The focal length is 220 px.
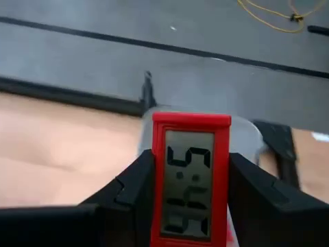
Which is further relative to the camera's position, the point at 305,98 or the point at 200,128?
the point at 305,98

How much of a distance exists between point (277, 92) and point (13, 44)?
6.361ft

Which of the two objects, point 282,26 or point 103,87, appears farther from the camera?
point 282,26

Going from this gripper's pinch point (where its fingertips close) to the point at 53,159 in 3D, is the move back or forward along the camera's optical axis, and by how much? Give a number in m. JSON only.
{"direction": "forward", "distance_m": 0.190}

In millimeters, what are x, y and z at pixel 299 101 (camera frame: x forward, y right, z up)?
(1534, 948, 152)

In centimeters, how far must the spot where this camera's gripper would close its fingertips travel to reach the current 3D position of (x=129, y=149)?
21.7

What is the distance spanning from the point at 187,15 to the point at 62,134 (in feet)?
6.666

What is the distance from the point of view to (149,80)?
0.345 m

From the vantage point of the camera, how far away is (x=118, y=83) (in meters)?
1.508

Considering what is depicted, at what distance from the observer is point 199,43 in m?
1.821

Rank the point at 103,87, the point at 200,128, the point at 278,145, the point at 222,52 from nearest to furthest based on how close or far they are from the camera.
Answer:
the point at 200,128 < the point at 278,145 < the point at 103,87 < the point at 222,52

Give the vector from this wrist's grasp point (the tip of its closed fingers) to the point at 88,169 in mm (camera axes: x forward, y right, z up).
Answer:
(186, -113, -43)

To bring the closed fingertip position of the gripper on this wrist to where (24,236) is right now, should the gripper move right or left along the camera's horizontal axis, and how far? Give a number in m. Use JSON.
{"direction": "left", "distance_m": 0.036}

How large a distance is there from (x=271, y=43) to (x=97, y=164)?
2047mm

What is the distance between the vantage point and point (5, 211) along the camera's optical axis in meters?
0.035

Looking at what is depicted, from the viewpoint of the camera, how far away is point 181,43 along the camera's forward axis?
1802 millimetres

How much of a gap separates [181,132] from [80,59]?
1692 mm

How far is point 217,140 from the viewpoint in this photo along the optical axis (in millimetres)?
92

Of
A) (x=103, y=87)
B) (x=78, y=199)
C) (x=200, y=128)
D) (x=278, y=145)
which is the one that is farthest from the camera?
(x=103, y=87)

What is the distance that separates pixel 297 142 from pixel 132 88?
1.246 metres

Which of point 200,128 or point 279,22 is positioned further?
point 279,22

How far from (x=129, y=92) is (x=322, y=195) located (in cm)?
129.2

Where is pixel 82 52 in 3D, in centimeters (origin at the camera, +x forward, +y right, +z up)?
(164.4, -60.1, 51.6)

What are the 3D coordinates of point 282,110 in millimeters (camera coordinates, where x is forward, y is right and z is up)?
(1476, 798, 86)

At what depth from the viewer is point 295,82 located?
1642mm

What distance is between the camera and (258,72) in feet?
5.486

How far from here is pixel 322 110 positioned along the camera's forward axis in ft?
4.932
